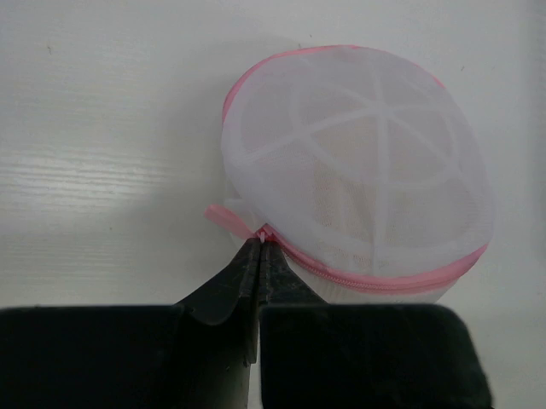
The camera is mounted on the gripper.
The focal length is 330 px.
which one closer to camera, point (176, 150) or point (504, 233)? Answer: Point (176, 150).
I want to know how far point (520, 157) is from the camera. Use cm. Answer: 36.7 cm.
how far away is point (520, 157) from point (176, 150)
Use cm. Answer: 36.7 cm.
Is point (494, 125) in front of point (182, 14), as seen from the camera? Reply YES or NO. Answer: NO.
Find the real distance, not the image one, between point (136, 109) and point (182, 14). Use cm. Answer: 7.9 cm.
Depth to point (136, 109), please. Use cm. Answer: 23.5 cm.
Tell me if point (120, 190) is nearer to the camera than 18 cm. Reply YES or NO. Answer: NO.
